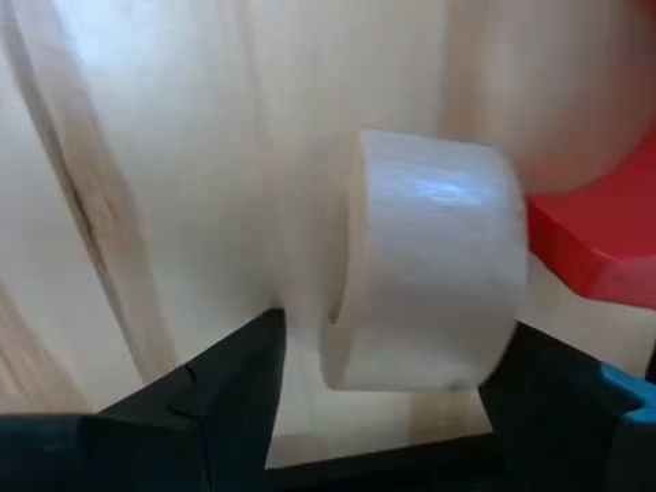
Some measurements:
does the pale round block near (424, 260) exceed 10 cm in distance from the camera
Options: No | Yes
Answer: No
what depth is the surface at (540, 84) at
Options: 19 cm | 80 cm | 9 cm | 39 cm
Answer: 9 cm
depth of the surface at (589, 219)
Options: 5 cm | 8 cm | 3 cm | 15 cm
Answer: 8 cm
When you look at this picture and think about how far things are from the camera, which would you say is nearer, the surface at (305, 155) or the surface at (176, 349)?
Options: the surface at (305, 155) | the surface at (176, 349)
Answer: the surface at (305, 155)
